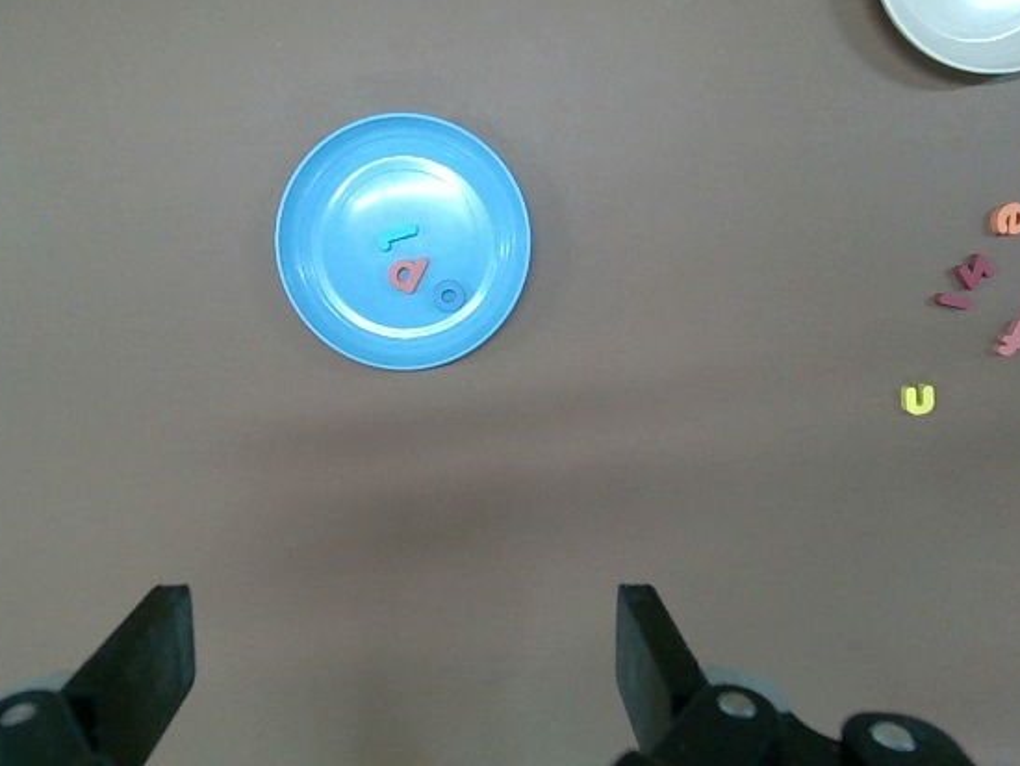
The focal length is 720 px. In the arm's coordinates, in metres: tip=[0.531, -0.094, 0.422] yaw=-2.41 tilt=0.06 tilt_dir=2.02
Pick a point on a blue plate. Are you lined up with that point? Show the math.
Blue plate: at (334, 277)
Going straight down, the gripper lands at: (449, 328)
Gap right in the picture ≈ -0.091 m
Gap up in the picture ≈ 0.043 m
Picture right, in the arm's axes = (cos(yaw), sin(yaw)) = (cos(-2.41), sin(-2.41)) = (-0.744, -0.668)
Picture up, in the arm's axes = (-sin(yaw), cos(yaw)) = (0.668, -0.744)
Move = gap right * picture right + gap up * picture up = -0.091 * (-0.744, -0.668) + 0.043 * (0.668, -0.744) = (0.096, 0.029) m
Goal = tip + move = (0.531, -0.094) + (0.096, 0.029) = (0.627, -0.065) m
Length of the move = sqrt(0.096^2 + 0.029^2) = 0.100 m
Lined up (within 0.02 m)? 0.100 >= 0.02, so no
